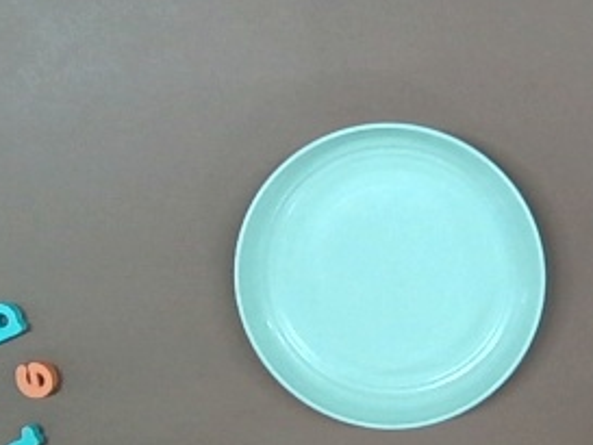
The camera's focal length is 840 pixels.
Give the depth of the surface at (348, 309) relative to the camera.
A: 1868 mm
B: 561 mm
C: 1024 mm
D: 3409 mm
Answer: B
Tell me the distance from the viewpoint to the surface at (87, 122).
A: 399 mm
B: 877 mm
C: 592 mm
D: 1299 mm
Answer: C
What depth would a depth sensor at the camera report for the surface at (439, 326)?
A: 255 mm
B: 1184 mm
C: 549 mm
Answer: C
How far from the camera would you say the surface at (42, 389) is?
A: 1263 mm
B: 883 mm
C: 617 mm
D: 1806 mm
Answer: C
If I'm looking through this camera, how far away is the surface at (209, 439)?
A: 601 mm
B: 425 mm
Answer: A
Give me the range from the camera to the surface at (127, 85).
A: 583 mm
B: 5656 mm
C: 1243 mm
D: 2651 mm
Answer: A
Give me the depth of the surface at (103, 378).
A: 154 mm
B: 307 mm
C: 612 mm
Answer: C
